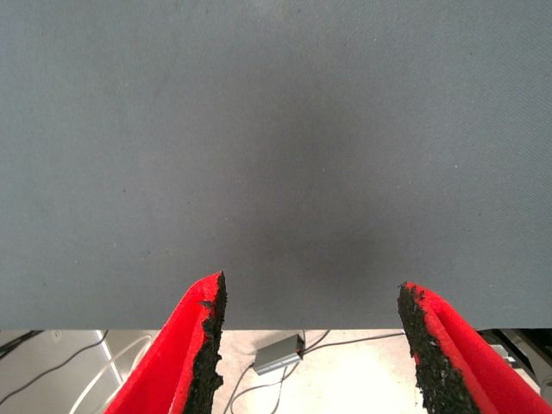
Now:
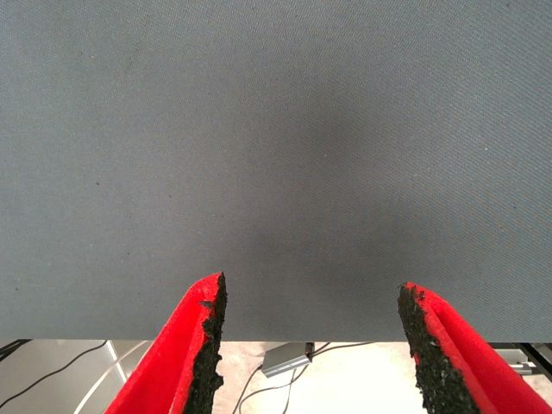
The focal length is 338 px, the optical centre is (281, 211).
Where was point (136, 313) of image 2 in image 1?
[153, 305]
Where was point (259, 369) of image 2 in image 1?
[250, 367]
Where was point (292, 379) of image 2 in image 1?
[283, 377]
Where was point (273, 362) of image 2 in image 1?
[265, 360]
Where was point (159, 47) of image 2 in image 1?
[184, 78]
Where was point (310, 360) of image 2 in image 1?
[300, 357]
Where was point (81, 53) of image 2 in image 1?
[116, 81]
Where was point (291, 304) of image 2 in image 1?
[291, 296]
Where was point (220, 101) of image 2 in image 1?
[235, 123]
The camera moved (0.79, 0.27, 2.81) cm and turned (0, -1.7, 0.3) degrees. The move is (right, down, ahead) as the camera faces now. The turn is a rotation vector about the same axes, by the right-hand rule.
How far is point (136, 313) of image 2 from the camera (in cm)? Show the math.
In image 1: (153, 305)
Lens distortion: small
Corrected for the turn = (153, 305) rotated by (0, 1.7, -0.3) degrees = (165, 305)
Disparity in x = 165 − 136 = 29 px
Pixels from centre = 165 − 281 = -116 px
Depth = (focal length × move right − pixels from centre × move ahead) / disparity = (338 × 0.79 − (-116) × 2.81) / 29 = (267.02 − (-325.96)) / 29 = 592.98 / 29 = 20.4 cm
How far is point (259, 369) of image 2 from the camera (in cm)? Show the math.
In image 1: (250, 367)
Lens distortion: small
Corrected for the turn = (250, 367) rotated by (0, 1.7, -0.3) degrees = (261, 367)
Disparity in x = 261 − 259 = 2 px, too small to triangulate
Depth ≈ 156.6 cm
